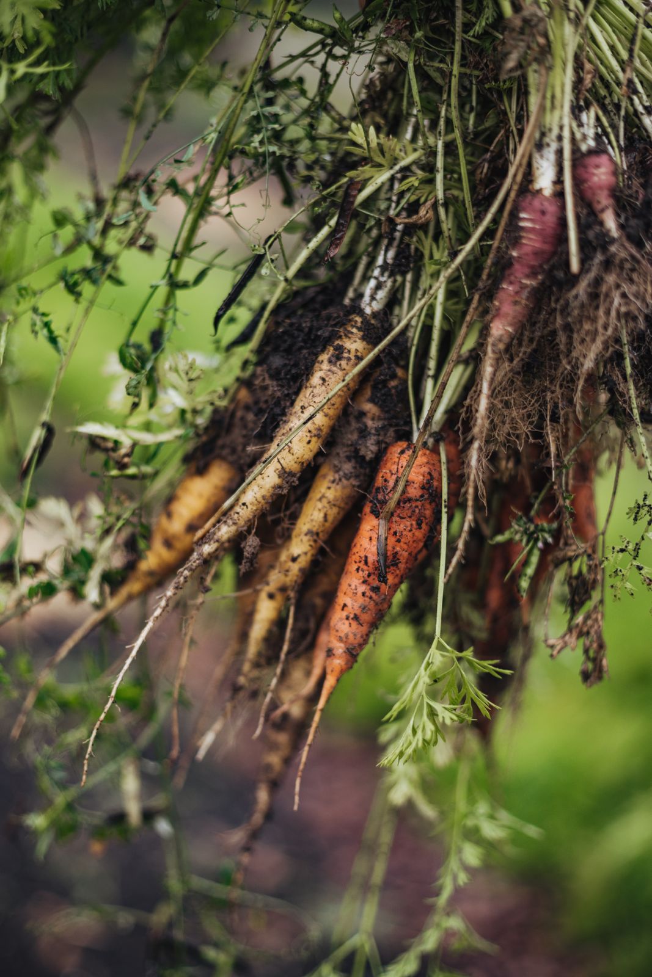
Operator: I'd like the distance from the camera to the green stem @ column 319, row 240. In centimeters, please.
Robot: about 36.3 centimetres
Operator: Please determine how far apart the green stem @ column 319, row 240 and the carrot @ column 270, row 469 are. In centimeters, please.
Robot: about 9.5 centimetres
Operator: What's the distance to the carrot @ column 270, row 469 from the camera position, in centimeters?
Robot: about 37.9 centimetres
